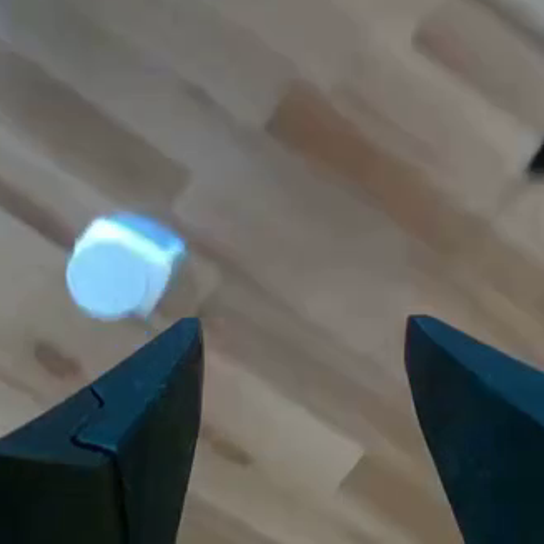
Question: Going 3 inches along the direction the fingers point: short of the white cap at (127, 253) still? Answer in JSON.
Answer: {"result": true}

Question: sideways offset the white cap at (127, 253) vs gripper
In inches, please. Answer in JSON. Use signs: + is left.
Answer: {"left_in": 2.9}

